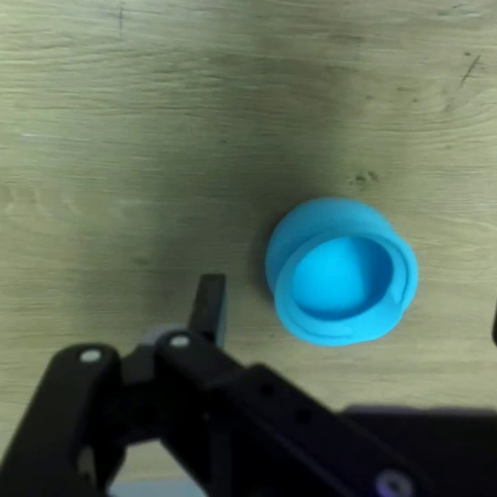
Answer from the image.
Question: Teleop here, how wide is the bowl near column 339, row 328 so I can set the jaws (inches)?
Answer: 4 in.

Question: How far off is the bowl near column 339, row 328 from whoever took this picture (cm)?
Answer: 37 cm.

